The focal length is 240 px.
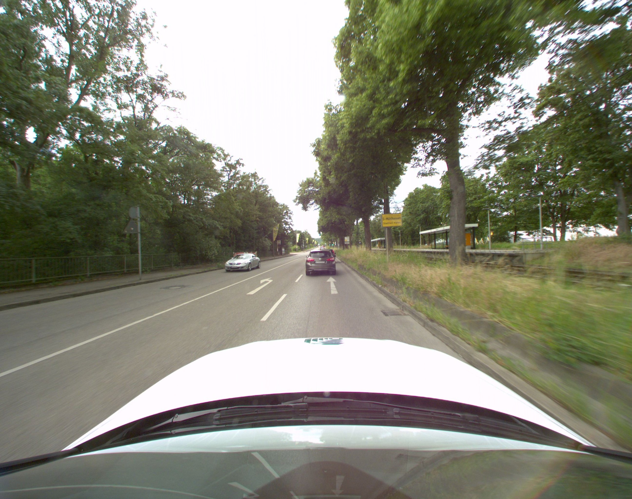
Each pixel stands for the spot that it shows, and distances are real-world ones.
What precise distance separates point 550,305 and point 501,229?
30341 millimetres

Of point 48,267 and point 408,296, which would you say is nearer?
point 408,296

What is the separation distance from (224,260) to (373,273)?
20951 mm

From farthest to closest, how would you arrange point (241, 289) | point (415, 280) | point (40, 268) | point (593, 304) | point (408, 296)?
point (40, 268), point (241, 289), point (415, 280), point (408, 296), point (593, 304)

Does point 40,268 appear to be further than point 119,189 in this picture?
No

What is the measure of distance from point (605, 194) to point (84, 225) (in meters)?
31.8

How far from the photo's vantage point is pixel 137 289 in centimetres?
997

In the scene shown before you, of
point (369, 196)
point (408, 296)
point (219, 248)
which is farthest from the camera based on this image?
point (219, 248)

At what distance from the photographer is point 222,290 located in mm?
9066

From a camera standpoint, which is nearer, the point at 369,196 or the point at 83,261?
the point at 83,261

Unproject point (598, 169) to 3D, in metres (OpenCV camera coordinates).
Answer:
(16.56, -4.60, 14.09)

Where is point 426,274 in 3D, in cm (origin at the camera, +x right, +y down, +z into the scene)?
(265, 66, 592)

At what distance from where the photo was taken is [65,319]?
554cm

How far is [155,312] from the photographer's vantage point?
5955 millimetres

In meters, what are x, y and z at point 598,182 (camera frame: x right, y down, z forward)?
(16.52, -3.84, 14.04)

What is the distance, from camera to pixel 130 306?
6.70 meters

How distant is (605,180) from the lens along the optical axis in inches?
542

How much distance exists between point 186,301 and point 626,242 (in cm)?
2204

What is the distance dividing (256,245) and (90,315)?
4021 cm

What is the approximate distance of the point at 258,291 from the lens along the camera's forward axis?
8.80 metres

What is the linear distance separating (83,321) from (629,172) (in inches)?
1024

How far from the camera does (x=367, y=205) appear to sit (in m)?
19.9

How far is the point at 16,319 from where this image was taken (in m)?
5.59
